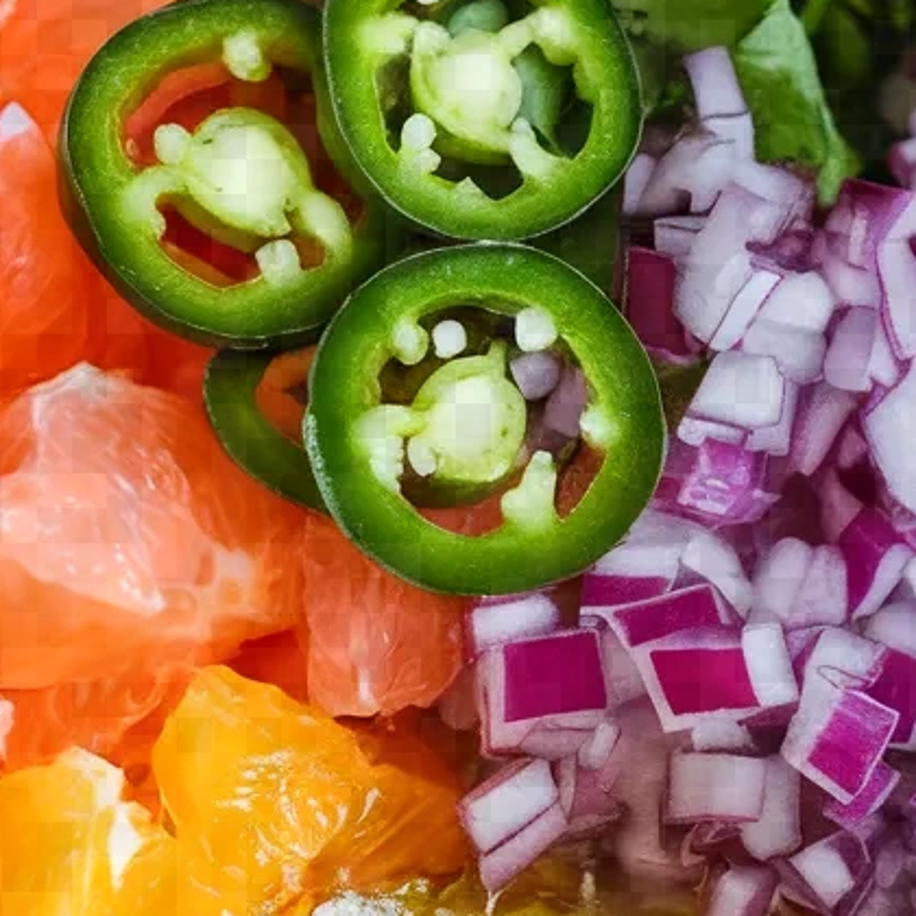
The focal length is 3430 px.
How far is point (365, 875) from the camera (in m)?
0.271
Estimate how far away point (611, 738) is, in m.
0.272
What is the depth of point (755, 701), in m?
0.270
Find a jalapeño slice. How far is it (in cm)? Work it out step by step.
Pixel: (221, 173)
Edges: (162, 5), (278, 343)
Size in pixels = sqrt((278 - 162)**2 + (343 - 5)**2) = 357 px
Physical size ~ 2.9 cm
Depth = focal length * physical size / size in pixels = 3430 * 2.9 / 357 = 27.9 cm
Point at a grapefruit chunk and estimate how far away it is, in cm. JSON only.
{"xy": [101, 541], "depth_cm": 26.4}
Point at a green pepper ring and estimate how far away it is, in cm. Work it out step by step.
Pixel: (114, 175)
Edges: (153, 16), (262, 350)
Size in pixels = sqrt((262 - 153)**2 + (350 - 16)**2) = 351 px
Physical size ~ 2.8 cm
Depth = focal length * physical size / size in pixels = 3430 * 2.8 / 351 = 27.4 cm
